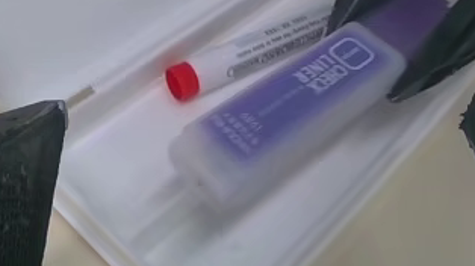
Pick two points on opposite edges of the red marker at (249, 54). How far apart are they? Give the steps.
Real size ≈ 1.4 cm
Edges: (242, 36), (256, 69)
Size in the image = √((256 - 242)² + (69 - 36)²) = 36 px
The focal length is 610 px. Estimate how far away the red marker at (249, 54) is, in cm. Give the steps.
Distance = focal length × real size / size in the image = 610 × 1.4 / 36 = 23.7 cm
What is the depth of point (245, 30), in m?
0.249
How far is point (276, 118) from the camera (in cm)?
18.0
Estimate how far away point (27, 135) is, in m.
0.086
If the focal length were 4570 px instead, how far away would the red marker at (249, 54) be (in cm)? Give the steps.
Distance = focal length × real size / size in the image = 4570 × 1.4 / 36 = 177.7 cm
